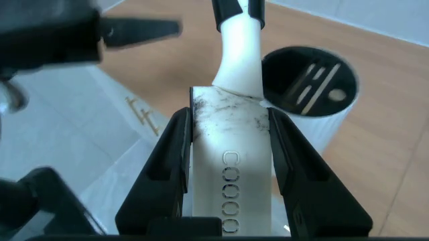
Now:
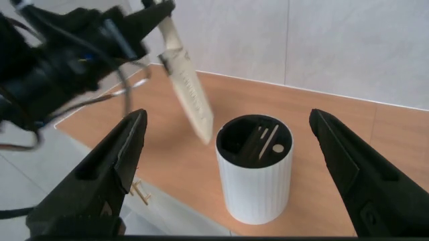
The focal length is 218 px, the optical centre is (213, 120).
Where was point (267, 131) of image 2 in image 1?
[323, 71]
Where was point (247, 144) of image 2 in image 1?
[295, 84]
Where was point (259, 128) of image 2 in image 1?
[312, 65]
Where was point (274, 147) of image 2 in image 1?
[332, 93]
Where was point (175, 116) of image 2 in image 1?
[195, 42]
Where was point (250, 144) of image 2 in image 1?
[300, 84]
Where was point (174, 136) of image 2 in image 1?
[193, 66]
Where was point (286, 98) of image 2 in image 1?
[333, 35]
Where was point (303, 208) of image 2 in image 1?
[338, 166]
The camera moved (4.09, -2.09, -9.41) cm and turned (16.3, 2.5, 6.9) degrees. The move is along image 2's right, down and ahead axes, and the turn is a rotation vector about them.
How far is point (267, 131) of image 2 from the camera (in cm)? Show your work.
Match in image 1: (323, 71)
Lens distortion: small
With the camera's turn undone = (323, 71) rotated by (-16.3, -2.5, -6.9) degrees = (306, 122)
Disparity in x = 306 - 267 = 39 px
Pixels from centre = 306 - 213 = 93 px
Depth = (focal length * move right - pixels from centre * move ahead) / disparity = (218 * 4.09 - 93 * (-9.41)) / 39 = (891.62 - (-875.13)) / 39 = 1766.75 / 39 = 45.3 cm
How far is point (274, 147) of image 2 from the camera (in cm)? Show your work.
Match in image 1: (332, 93)
Lens distortion: small
With the camera's turn undone = (332, 93) rotated by (-16.3, -2.5, -6.9) degrees = (319, 142)
Disparity in x = 319 - 274 = 45 px
Pixels from centre = 319 - 213 = 106 px
Depth = (focal length * move right - pixels from centre * move ahead) / disparity = (218 * 4.09 - 106 * (-9.41)) / 45 = (891.62 - (-997.46)) / 45 = 1889.08 / 45 = 42.0 cm
